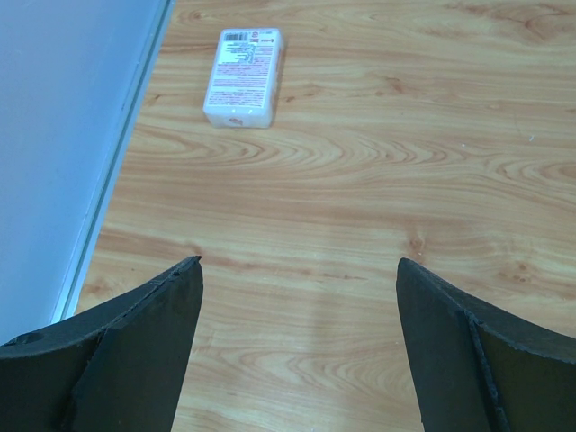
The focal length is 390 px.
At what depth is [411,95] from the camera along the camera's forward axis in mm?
404

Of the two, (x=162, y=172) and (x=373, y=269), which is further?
(x=162, y=172)

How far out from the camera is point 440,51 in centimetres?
41.5

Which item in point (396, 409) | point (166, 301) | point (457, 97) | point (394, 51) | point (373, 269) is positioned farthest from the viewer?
point (394, 51)

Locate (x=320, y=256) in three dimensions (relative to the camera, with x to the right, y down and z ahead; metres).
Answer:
(0.031, 0.038, 0.365)

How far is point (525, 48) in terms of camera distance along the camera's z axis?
1.309ft

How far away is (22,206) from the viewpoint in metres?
0.391

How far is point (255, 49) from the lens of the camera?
1.388 ft

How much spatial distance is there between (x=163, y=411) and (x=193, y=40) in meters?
0.466

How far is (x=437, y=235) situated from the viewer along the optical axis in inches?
13.86

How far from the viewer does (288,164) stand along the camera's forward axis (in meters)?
0.403

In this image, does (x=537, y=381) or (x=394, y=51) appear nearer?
(x=537, y=381)

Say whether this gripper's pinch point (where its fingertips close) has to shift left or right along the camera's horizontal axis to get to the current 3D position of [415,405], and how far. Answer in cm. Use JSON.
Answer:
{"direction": "right", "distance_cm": 10.0}

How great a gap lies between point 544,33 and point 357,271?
325 mm

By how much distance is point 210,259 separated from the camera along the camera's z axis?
383 millimetres

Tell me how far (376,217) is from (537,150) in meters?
0.167

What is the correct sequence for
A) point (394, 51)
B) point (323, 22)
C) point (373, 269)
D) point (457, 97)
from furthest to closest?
point (323, 22) > point (394, 51) > point (457, 97) > point (373, 269)

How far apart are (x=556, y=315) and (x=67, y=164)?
0.505m

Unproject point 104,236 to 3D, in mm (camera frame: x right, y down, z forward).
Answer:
(-191, 21, 413)

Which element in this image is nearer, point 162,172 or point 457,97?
point 457,97

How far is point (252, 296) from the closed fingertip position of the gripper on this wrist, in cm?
22.5

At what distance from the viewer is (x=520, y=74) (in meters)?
0.390

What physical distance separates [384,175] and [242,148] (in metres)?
0.152

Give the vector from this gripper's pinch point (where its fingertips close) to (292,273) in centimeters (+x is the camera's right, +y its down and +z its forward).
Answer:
(0.0, 3.5, 21.6)

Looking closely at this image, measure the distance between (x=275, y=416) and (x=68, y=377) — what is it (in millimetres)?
301

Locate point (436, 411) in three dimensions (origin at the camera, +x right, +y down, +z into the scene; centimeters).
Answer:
(4.0, 5.3, 10.3)

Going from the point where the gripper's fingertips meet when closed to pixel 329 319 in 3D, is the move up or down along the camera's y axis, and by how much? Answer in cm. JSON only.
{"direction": "down", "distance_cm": 7.3}
